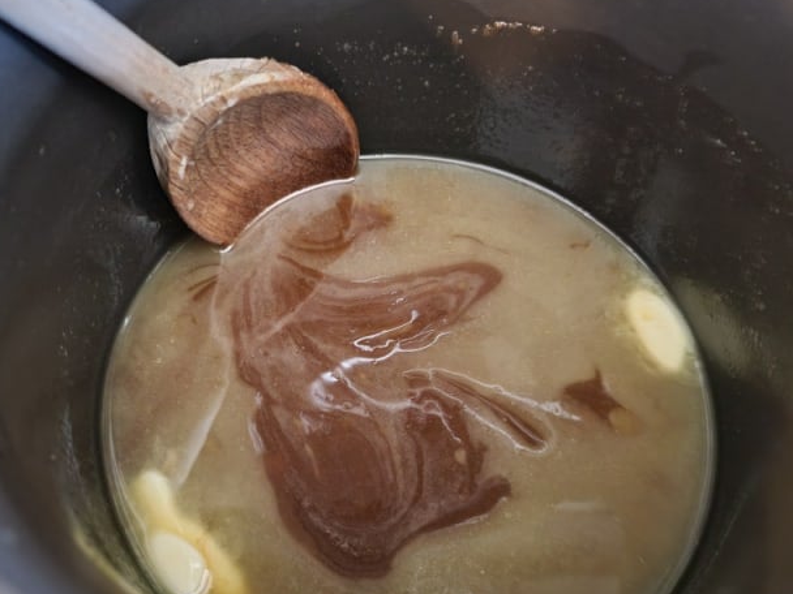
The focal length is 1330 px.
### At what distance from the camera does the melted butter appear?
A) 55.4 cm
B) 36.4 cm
B) 36.4 cm

